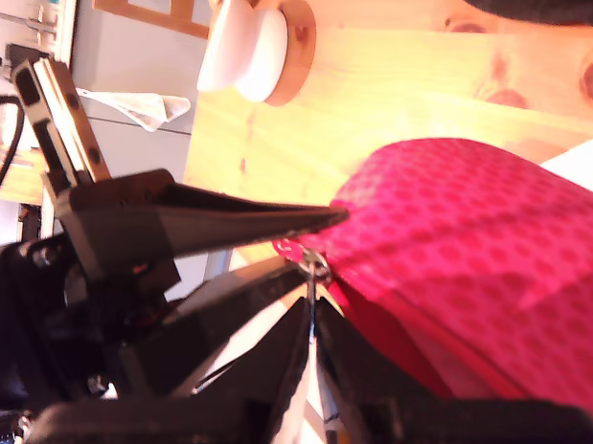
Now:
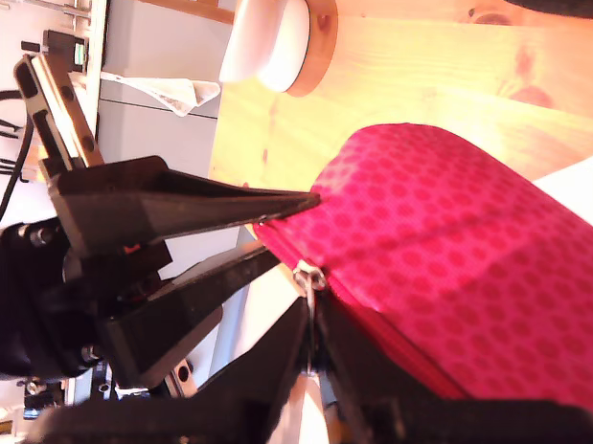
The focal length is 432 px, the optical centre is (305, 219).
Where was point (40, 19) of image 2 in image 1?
[3, 33]
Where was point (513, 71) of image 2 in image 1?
[489, 75]
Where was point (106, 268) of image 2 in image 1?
moved
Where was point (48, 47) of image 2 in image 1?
[10, 61]
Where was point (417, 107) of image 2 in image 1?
[397, 112]
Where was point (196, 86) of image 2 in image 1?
[166, 101]
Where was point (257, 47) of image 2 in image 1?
[236, 57]
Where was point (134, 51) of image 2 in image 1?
[101, 65]
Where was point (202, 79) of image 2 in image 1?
[171, 94]
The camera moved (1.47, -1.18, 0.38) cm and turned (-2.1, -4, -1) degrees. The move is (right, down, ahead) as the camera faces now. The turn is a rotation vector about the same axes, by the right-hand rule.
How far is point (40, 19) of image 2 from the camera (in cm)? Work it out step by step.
In image 1: (3, 33)
Lens distortion: small
Corrected for the turn = (3, 33) rotated by (2.1, 4, 1) degrees = (45, 18)
Shift in x = 45 - 40 = 5 px, too small to triangulate
Depth ≈ 189.6 cm
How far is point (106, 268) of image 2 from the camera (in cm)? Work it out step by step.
In image 1: it moved, so can't triangulate
Depth ≈ 16.1 cm
